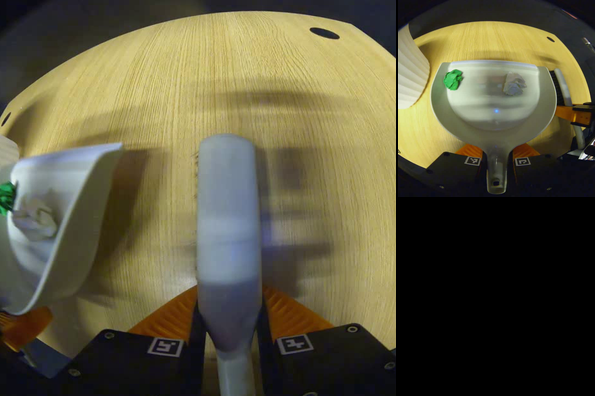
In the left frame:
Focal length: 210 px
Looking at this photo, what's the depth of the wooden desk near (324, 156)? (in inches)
~5.8 inches
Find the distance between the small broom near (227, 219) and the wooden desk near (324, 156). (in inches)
~4.4 inches
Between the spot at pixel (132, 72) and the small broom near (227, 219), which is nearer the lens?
the small broom near (227, 219)
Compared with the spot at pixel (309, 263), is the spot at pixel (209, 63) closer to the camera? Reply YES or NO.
NO
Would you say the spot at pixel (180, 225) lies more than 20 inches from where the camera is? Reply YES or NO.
NO
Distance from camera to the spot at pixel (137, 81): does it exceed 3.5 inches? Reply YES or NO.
YES
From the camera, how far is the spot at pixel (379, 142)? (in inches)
~5.3 inches
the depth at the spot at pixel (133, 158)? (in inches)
~7.4 inches
